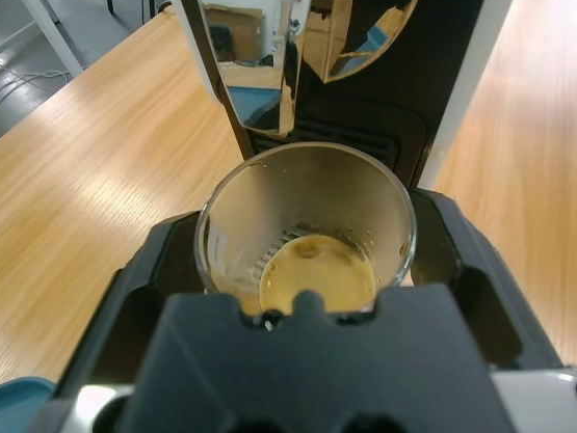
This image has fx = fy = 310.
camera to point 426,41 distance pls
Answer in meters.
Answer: 0.082 meters
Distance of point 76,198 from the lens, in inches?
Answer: 10.6 inches
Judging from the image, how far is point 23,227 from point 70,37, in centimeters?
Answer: 256.9 centimeters
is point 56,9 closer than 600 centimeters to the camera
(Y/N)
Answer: Y
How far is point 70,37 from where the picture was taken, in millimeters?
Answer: 2151 millimeters
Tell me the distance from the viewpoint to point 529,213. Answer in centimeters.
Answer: 21.5 centimeters
